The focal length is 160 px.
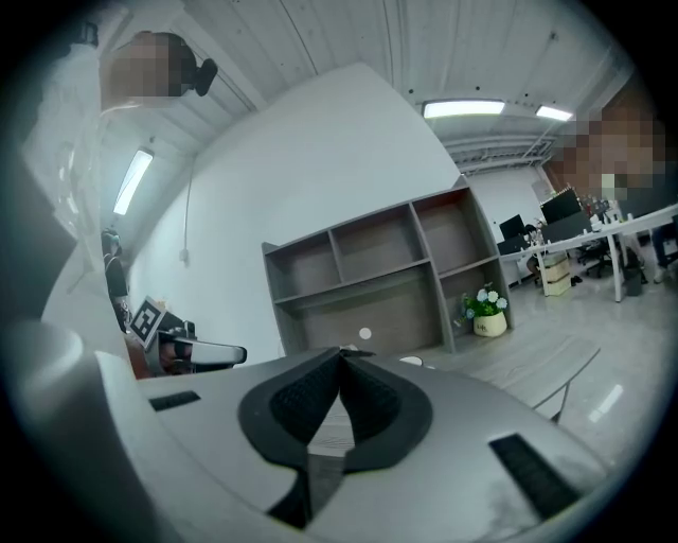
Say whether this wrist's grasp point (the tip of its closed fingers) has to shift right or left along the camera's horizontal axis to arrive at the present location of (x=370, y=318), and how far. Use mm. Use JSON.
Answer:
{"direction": "right", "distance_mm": 140}

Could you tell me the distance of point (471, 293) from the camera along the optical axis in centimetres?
54.8

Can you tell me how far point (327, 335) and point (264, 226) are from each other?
67.8cm

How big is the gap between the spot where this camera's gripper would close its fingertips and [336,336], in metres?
0.630

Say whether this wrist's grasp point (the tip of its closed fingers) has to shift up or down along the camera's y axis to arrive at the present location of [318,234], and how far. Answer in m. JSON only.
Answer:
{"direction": "up", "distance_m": 0.180}

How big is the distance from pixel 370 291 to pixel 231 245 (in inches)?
35.15

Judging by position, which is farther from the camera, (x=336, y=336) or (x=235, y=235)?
(x=235, y=235)

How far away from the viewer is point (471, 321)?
1.738ft

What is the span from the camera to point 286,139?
872mm

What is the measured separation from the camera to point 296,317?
2.379 ft

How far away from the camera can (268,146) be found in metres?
0.909

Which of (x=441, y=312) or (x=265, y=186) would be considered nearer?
(x=441, y=312)

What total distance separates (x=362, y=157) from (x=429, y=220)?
1.519 ft

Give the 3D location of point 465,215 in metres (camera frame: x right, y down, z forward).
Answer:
(0.534, -0.219, 0.550)

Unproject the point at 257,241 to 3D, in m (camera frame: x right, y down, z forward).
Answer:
(-0.463, -0.151, 0.844)

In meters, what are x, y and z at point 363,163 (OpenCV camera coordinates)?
(0.125, -0.525, 0.715)

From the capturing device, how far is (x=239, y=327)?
84.3cm

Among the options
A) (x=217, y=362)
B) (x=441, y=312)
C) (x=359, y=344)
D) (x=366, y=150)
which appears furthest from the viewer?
(x=366, y=150)

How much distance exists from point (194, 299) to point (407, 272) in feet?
4.922

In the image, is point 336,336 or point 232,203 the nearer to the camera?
point 336,336

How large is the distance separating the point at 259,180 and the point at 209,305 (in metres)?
0.934

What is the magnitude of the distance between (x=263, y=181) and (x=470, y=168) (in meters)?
4.199

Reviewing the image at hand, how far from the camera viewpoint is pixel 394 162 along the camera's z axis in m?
0.674

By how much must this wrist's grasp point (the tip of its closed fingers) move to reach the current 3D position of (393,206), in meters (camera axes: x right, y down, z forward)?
(0.200, -0.271, 0.421)

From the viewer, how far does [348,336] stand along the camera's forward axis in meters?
0.669

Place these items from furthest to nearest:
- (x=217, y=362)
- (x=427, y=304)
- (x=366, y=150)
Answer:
(x=366, y=150) → (x=427, y=304) → (x=217, y=362)

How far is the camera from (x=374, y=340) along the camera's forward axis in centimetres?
63.9
